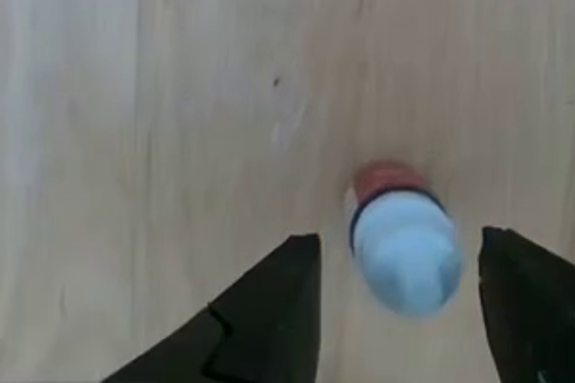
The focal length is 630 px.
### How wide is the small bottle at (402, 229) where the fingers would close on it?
1.8 centimeters

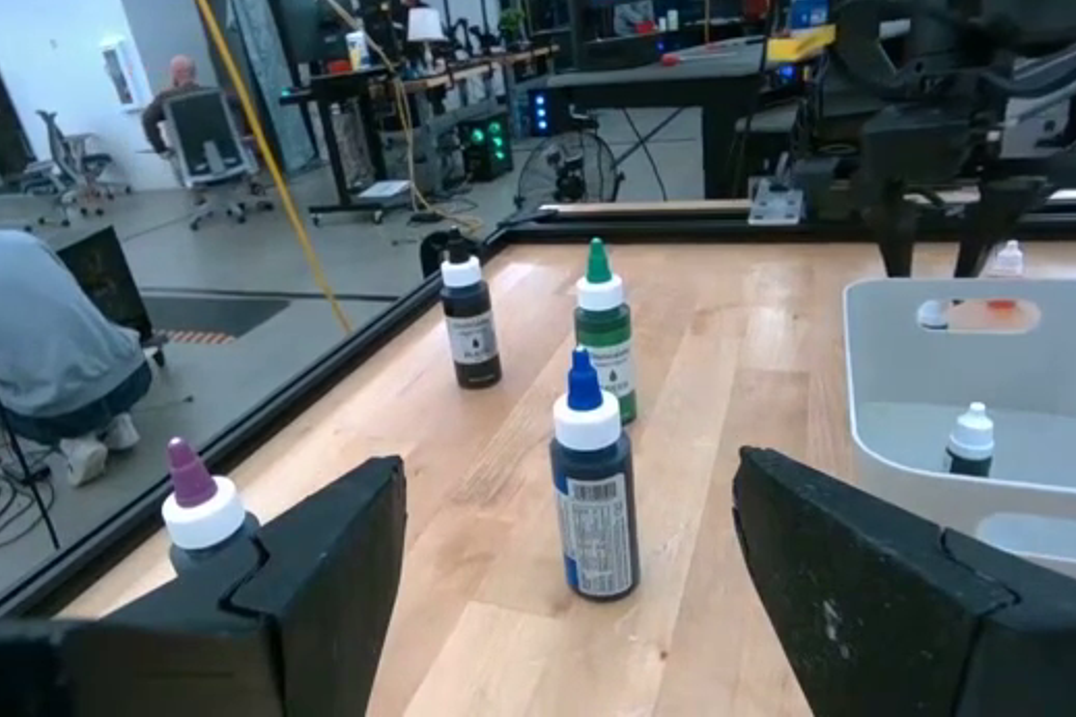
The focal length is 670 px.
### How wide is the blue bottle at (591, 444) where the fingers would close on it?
3.2 centimeters

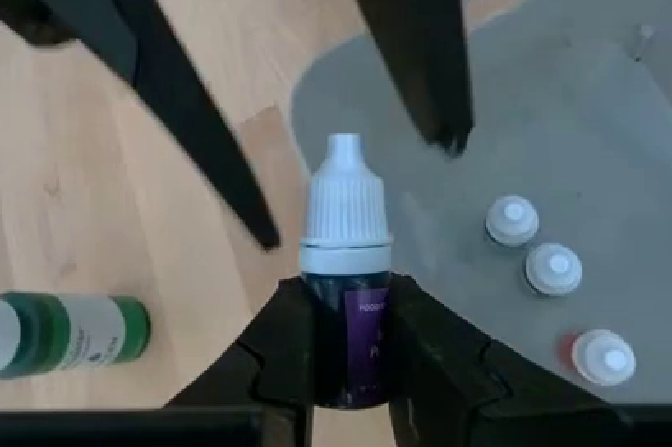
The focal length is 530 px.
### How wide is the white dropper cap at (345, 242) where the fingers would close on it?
1.4 centimeters

